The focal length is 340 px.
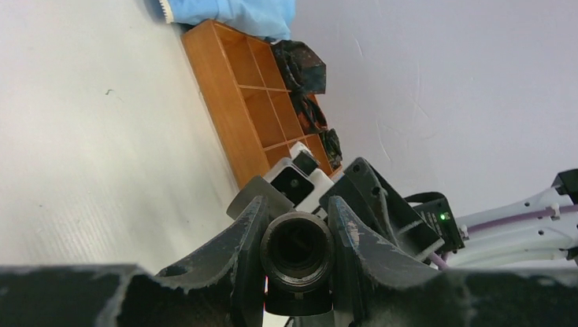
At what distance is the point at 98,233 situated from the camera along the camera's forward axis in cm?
24.9

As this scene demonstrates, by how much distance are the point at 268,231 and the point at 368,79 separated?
73.3cm

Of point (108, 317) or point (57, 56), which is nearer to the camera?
point (108, 317)

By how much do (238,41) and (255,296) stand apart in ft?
1.505

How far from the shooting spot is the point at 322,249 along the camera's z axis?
11.5 centimetres

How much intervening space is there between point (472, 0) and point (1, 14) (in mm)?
772

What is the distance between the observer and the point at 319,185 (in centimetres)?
33.8

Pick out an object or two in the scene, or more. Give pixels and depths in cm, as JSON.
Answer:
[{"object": "fitting", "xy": [297, 248], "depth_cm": 11.8}, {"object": "tray", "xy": [209, 81], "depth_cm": 42.4}]

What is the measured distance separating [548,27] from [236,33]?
0.631 meters

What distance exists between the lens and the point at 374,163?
818mm

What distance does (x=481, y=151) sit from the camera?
29.01 inches

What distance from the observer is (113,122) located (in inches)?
11.62

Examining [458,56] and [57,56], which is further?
[458,56]

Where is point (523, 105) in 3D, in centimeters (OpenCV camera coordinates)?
(49.7, -12.3, 69.4)

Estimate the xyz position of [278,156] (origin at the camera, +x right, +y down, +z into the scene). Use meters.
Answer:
(-0.015, -0.010, 0.497)

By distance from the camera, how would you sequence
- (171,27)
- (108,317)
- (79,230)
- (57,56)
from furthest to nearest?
(171,27), (57,56), (79,230), (108,317)

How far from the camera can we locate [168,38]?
1.331 ft

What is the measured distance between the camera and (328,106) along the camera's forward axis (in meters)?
0.826
